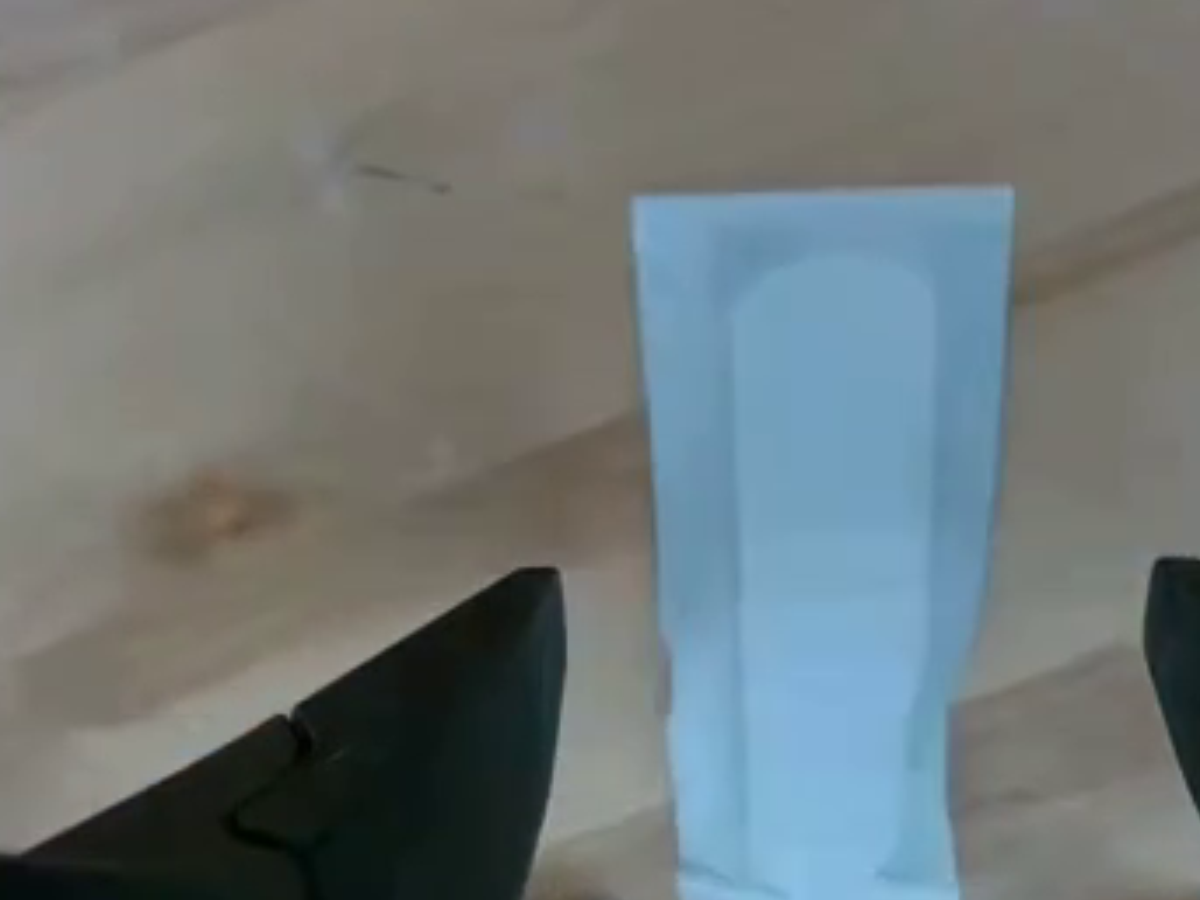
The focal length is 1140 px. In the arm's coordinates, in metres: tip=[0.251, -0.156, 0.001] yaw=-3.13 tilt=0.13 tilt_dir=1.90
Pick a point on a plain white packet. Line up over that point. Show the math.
Plain white packet: at (823, 292)
Where the gripper would land: (840, 558)
Offset right in the image ~ -0.002 m
Offset up in the image ~ 0.028 m
Image right, in the arm's axes = (cos(yaw), sin(yaw)) = (cos(-3.13), sin(-3.13)) = (-1.000, -0.012)
Image up, in the arm's axes = (-sin(yaw), cos(yaw)) = (0.012, -1.000)
Move = offset right * image right + offset up * image up = -0.002 * (-1.000, -0.012) + 0.028 * (0.012, -1.000) = (0.002, -0.028) m
Goal = tip + move = (0.251, -0.156) + (0.002, -0.028) = (0.253, -0.184) m
Distance to move = sqrt(0.002**2 + (-0.028)**2) = 0.028 m
Lined up to begin with (within 0.02 m)? 0.028 >= 0.02, so no
